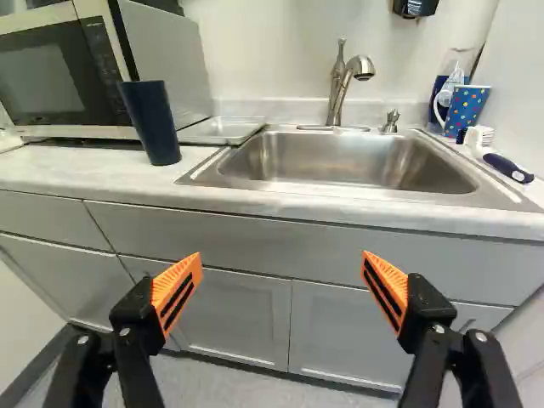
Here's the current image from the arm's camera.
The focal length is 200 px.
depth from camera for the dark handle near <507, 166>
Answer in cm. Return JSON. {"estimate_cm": 41.2}
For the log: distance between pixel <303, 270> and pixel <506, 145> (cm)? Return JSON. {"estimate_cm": 66.4}
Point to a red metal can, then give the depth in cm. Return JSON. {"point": null, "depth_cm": null}
